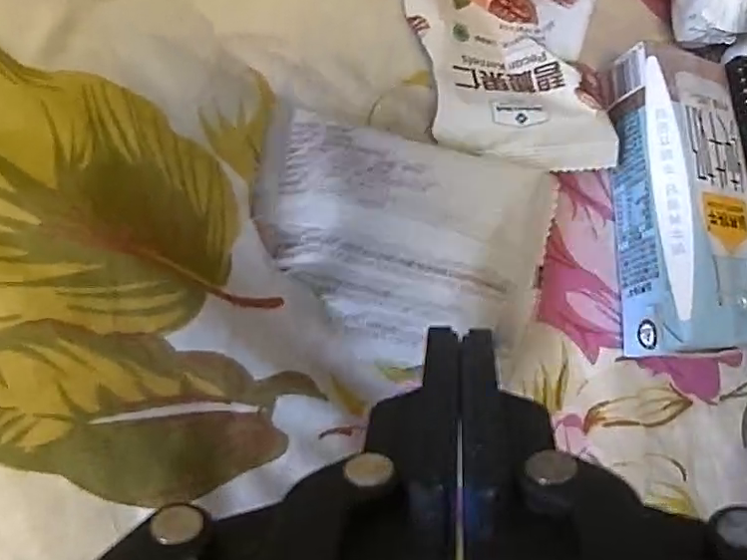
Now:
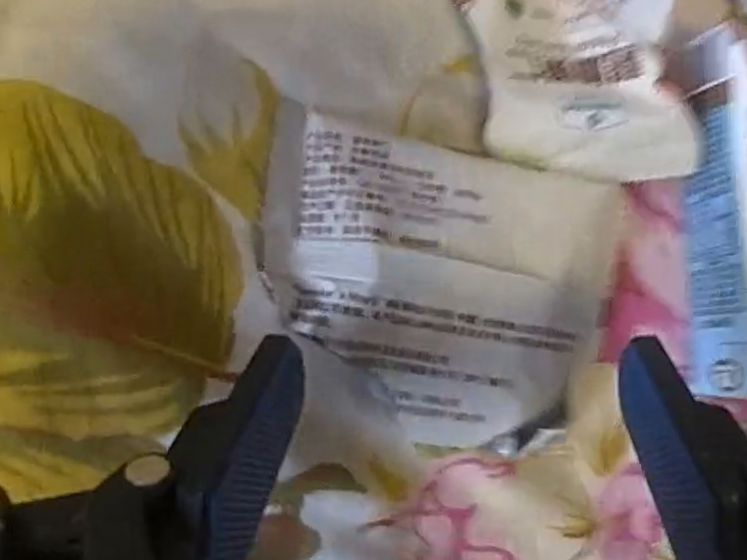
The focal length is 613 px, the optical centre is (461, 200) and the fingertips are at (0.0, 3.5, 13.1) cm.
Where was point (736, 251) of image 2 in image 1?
[651, 226]
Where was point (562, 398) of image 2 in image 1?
[495, 341]
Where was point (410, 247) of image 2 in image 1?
[364, 206]
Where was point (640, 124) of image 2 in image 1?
[562, 122]
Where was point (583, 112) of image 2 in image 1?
[513, 111]
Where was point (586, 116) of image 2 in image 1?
[516, 115]
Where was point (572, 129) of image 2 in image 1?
[505, 125]
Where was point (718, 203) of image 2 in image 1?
[637, 189]
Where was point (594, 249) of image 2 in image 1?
[524, 221]
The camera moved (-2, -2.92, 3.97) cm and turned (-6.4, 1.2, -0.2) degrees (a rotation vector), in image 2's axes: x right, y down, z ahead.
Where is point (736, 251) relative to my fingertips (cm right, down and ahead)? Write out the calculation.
In image 1: (651, 226)
Lens distortion: too large to triangulate
Depth: about 17.3 cm
Right of the camera: about 8.4 cm
Down from the camera: about 1.6 cm
From the fingertips = (right, down, depth) - fingertips = (8.4, 1.6, 17.3) - (0.0, 3.5, 13.1) = (8.4, -1.9, 4.2) cm
Between the fingers? no
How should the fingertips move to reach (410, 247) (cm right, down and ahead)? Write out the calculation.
In image 1: (364, 206)
Lens distortion: small
With the camera's turn undone = (364, 206) rotated by (6.4, -1.2, 0.2) degrees = (350, 137)
Disparity in y = 137 - 247 = -110 px
Pixels from centre = 137 - 200 = -63 px
Depth = (focal length * move down - pixels from centre * move ahead) / disparity = (613 * (-2.92) - (-63) * 3.97) / (-110) = (-1789.96 - (-250.11)) / (-110) = -1539.85 / (-110) = 14.0 cm
Right of the camera = (x - centre x) * depth / focal length = (410 - 461) * 14.0 / 613 = -1.2 cm
Down from the camera = (y - centre y) * depth / focal length = (247 - 200) * 14.0 / 613 = 1.1 cm
From the fingertips = (right, down, depth) - fingertips = (-1.2, 1.1, 14.0) - (0.0, 3.5, 13.1) = (-1.2, -2.4, 0.9) cm
Between the fingers? no
